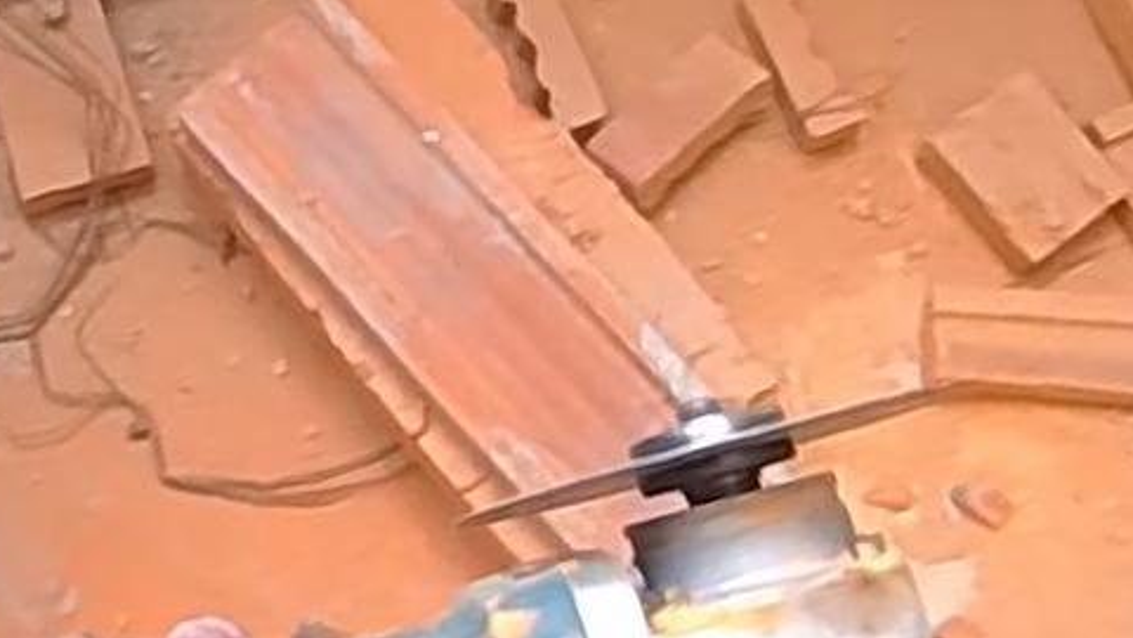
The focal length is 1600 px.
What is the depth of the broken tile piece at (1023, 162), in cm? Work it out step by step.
Endpoints: (965, 107), (1078, 238)
True span ≈ 5.9 cm
Apparent span = √((1078 − 965)² + (238 − 107)²) = 173 px
Distance = focal length × true span / apparent span = 1600 × 5.9 / 173 = 54.6 cm
